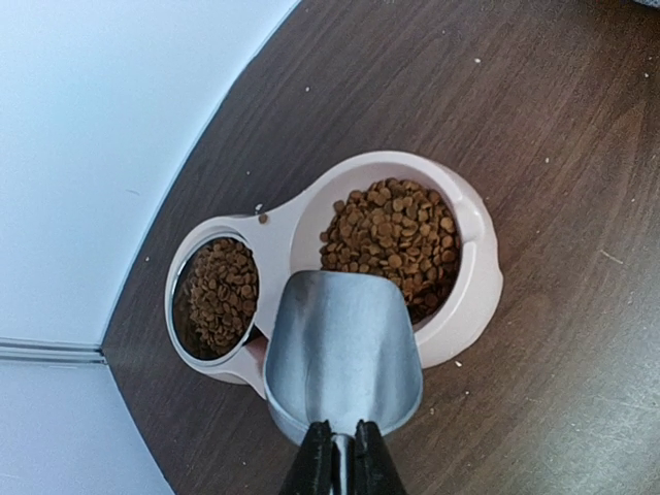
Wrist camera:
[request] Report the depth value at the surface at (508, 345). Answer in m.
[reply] 0.210 m from the camera.
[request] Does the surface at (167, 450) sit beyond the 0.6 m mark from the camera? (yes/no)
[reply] no
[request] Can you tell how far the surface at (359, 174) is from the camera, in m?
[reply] Its depth is about 0.241 m.
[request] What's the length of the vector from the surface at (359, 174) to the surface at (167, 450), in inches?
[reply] ~15.7 in
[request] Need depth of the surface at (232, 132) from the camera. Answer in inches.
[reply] Estimated at 15.4 in.
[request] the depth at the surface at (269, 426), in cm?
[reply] That's 29.0 cm.
